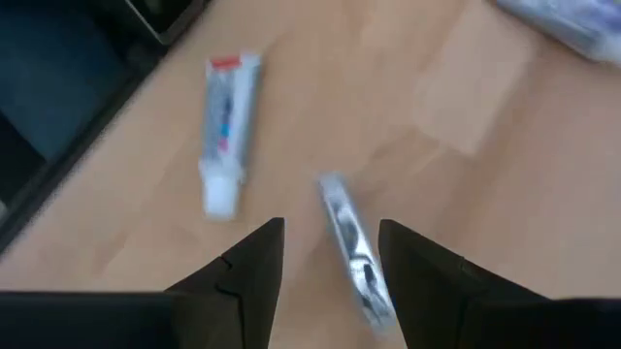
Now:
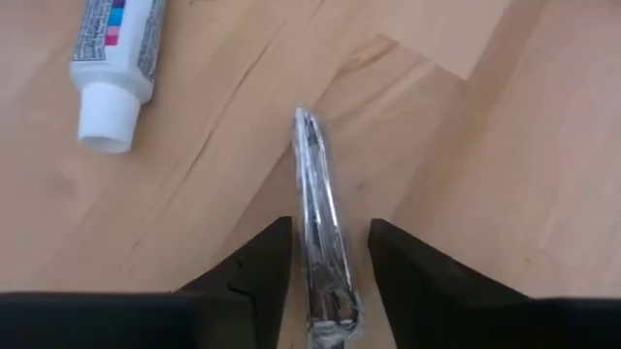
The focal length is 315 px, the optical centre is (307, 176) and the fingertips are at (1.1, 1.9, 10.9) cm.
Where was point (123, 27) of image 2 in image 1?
[230, 138]
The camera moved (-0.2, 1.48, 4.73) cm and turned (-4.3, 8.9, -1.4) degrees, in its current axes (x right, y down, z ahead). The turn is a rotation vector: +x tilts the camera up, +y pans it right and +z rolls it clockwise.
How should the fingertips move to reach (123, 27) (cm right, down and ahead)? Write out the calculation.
Match in image 1: (230, 138)
Lens distortion: small
Without the rotation = (230, 138) rotated by (4.3, -8.9, 1.4) degrees = (176, 108)
Disparity in y = 108 - 27 = 81 px
Pixels from centre = 108 - 176 = -68 px
Depth = (focal length * move down - pixels from centre * move ahead) / disparity = (315 * 1.48 - (-68) * 4.73) / 81 = (466.2 - (-321.64)) / 81 = 787.84 / 81 = 9.7 cm
Right of the camera ≈ -5.8 cm
Down from the camera ≈ -4.7 cm
Offset = (right, down, depth) - fingertips = (-5.8, -4.7, 9.7) - (1.1, 1.9, 10.9) = (-6.9, -6.6, -1.2) cm
Between the fingers? no
